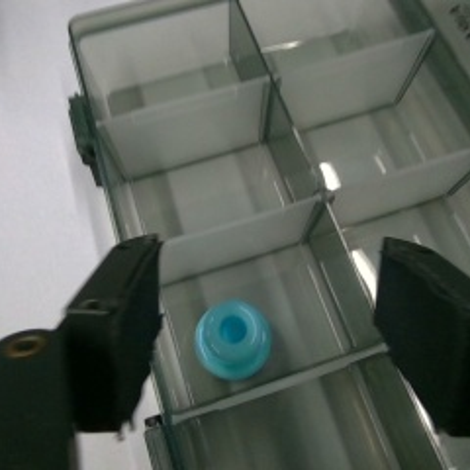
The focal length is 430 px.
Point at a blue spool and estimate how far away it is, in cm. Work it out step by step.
Position in the image: (234, 328)
Edges: (232, 300), (232, 378)
Apparent size = 378 − 300 = 78 px
Physical size ≈ 2.3 cm
Depth = focal length × physical size ÷ apparent size = 430 × 2.3 ÷ 78 = 12.7 cm
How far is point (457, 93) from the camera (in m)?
0.15
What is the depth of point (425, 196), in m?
0.17
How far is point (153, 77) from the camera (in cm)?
19.7
